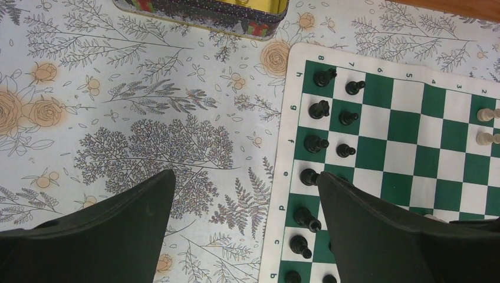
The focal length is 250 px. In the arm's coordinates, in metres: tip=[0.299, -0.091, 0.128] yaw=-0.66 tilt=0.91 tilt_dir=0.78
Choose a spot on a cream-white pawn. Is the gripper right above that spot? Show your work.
Cream-white pawn: pixel (486, 114)
Where the gripper would land: (230, 165)
Offset right in the picture ≈ 0.311 m
Offset up in the picture ≈ 0.059 m
Picture right, in the arm's axes = (cos(yaw), sin(yaw)) = (cos(-0.66), sin(-0.66)) = (0.790, -0.613)
Picture up, in the arm's axes = (-sin(yaw), cos(yaw)) = (0.613, 0.790)
Move = offset right · picture right + offset up · picture up = 0.311 · (0.790, -0.613) + 0.059 · (0.613, 0.790) = (0.282, -0.144) m
Target = tip + move = (0.299, -0.091) + (0.282, -0.144) = (0.581, -0.235) m
Distance to move = √(0.282² + (-0.144)²) = 0.317 m
Lined up (within 0.02 m)? 0.317 ≥ 0.02, so no
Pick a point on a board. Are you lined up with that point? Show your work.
Board: pixel (421, 164)
Where the gripper would land: (230, 165)
Offset right in the picture ≈ 0.228 m
Offset up in the picture ≈ -0.002 m
Picture right, in the arm's axes = (cos(yaw), sin(yaw)) = (cos(-0.66), sin(-0.66)) = (0.790, -0.613)
Picture up, in the arm's axes = (-sin(yaw), cos(yaw)) = (0.613, 0.790)
Move = offset right · picture right + offset up · picture up = 0.228 · (0.790, -0.613) + (-0.002) · (0.613, 0.790) = (0.179, -0.141) m
Target = tip + move = (0.299, -0.091) + (0.179, -0.141) = (0.478, -0.232) m
Distance to move = √(0.179² + (-0.141)²) = 0.228 m
Lined up (within 0.02 m)? 0.228 ≥ 0.02, so no
